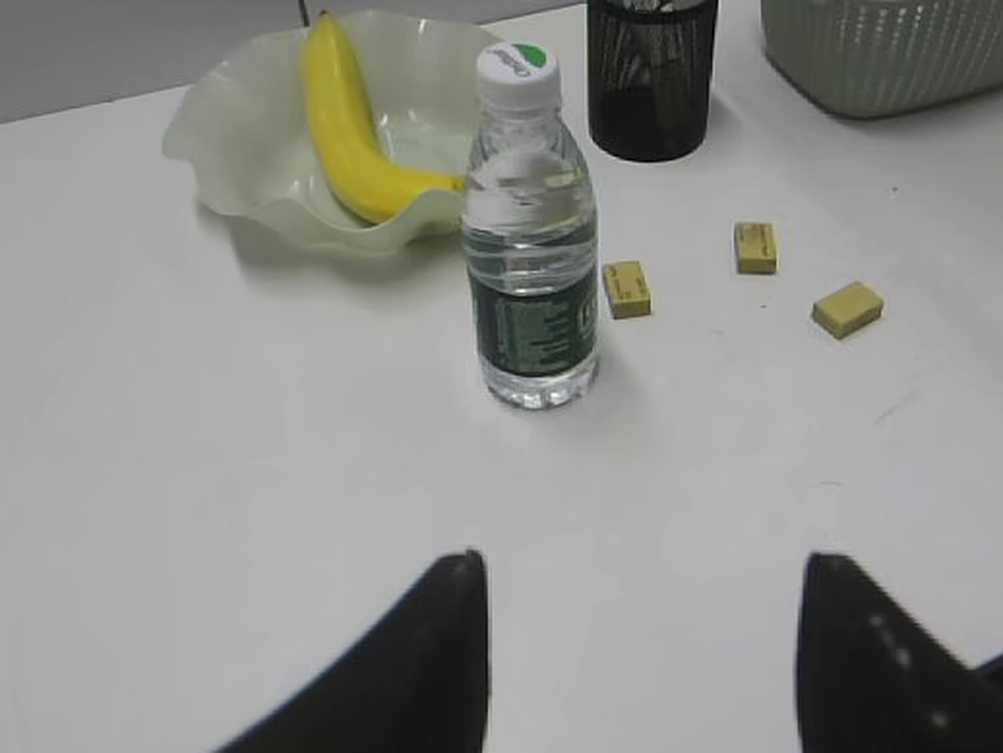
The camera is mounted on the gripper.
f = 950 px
<question>Would a ruler show the bottle as wider than 2.3 centimetres? Return a boolean.</question>
<answer>True</answer>
